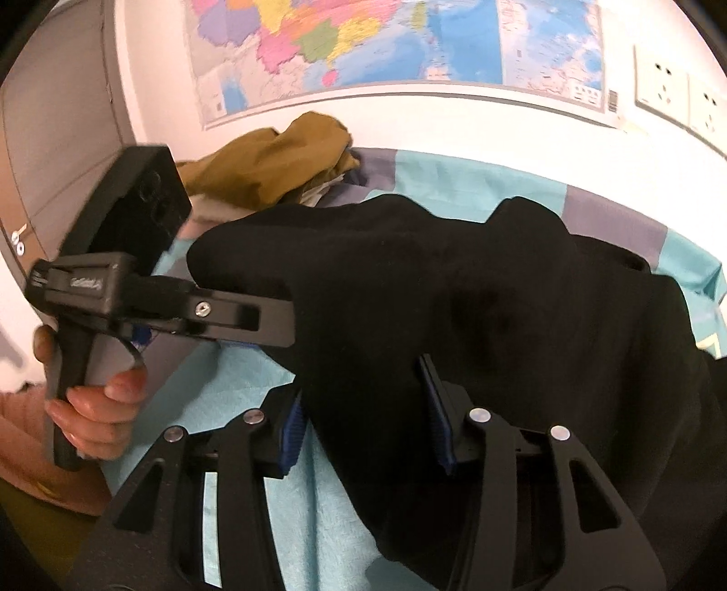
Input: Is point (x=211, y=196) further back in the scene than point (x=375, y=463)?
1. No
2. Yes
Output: 2
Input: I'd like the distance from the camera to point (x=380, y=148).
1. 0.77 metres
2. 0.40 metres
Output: 2
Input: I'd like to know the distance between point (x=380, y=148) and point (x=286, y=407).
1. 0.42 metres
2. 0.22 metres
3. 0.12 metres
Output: 1
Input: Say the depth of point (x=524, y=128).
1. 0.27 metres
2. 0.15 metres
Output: 1
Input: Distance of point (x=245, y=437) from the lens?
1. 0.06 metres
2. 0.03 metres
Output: 1
